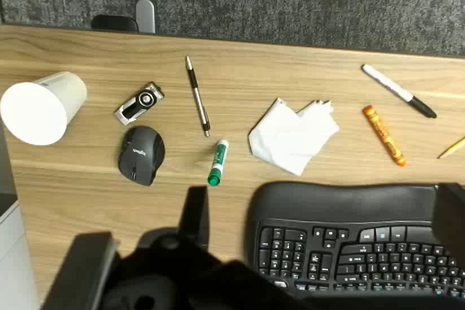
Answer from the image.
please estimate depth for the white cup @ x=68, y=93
579 mm
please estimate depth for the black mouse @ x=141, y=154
649 mm
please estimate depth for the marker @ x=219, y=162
625 mm
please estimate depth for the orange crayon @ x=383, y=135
643 mm
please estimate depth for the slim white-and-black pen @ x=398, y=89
613 mm
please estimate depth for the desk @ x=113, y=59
622 mm
